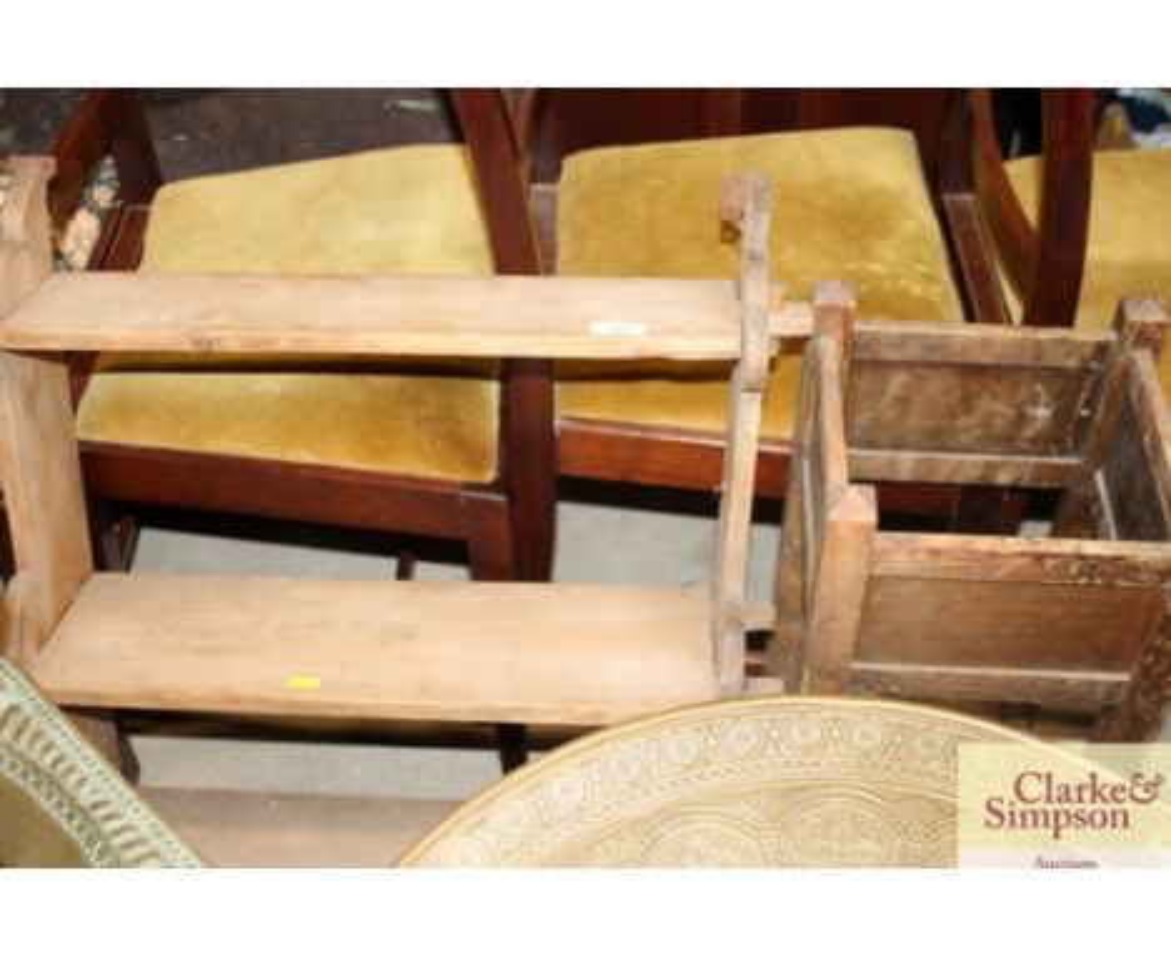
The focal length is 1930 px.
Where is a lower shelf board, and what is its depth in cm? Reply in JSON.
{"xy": [379, 649], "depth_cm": 188.4}
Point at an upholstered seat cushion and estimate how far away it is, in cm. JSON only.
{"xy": [288, 386], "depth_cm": 205.3}
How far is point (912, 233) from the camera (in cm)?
218.8
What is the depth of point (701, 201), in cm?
223.5
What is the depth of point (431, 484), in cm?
200.5
